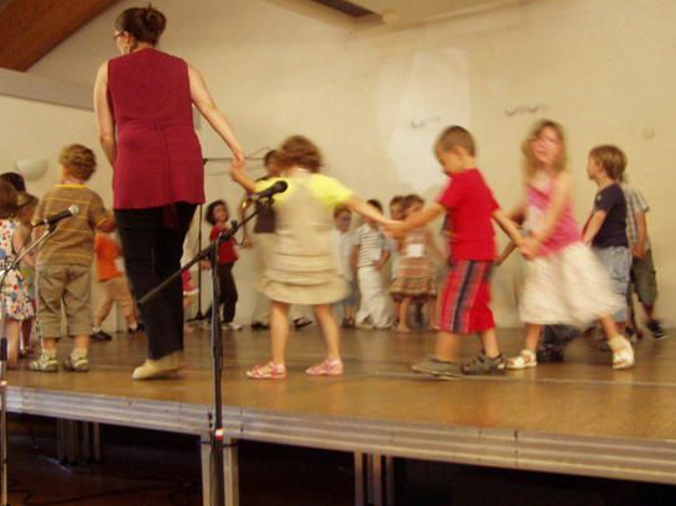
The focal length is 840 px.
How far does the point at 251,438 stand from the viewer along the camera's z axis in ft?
10.4

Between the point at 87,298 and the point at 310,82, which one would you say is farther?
the point at 310,82

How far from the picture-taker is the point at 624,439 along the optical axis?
7.85 feet

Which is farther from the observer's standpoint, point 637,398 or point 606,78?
point 606,78

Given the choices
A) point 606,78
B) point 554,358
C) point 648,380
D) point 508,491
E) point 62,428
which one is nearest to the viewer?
point 508,491

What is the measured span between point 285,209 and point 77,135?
21.1ft

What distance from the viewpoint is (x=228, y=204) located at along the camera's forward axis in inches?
441

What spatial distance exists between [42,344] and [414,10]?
5668 millimetres

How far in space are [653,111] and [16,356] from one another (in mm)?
5981

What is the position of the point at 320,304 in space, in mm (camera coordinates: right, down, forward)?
(-86, 250, 4049)

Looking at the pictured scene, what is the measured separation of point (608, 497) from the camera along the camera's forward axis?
9.09ft

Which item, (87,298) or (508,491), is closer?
(508,491)

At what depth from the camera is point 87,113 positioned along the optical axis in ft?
32.5

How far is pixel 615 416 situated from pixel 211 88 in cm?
937

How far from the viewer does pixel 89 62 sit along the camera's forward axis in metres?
12.4

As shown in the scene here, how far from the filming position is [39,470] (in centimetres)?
560

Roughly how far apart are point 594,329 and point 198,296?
5382 millimetres

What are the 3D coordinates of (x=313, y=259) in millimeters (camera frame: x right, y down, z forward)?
(-116, 30, 4032)

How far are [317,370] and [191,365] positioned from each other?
1.01 metres

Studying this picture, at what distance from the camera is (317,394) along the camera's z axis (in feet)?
11.5

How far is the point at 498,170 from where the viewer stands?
8.86m

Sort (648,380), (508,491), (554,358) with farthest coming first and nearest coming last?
(554,358), (648,380), (508,491)

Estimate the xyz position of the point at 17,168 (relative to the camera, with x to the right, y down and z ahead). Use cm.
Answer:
(-345, -91, 906)
